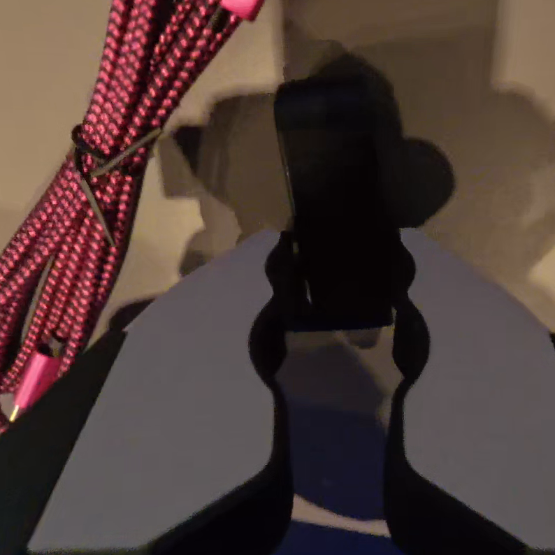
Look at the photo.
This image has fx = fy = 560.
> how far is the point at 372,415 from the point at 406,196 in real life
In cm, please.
6.9 cm
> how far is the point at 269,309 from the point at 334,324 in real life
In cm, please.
3.5 cm
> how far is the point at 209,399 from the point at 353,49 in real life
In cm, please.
8.5 cm
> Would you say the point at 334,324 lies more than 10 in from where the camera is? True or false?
false
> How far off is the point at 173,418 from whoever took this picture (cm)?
8.0 cm
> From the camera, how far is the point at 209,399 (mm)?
83 mm
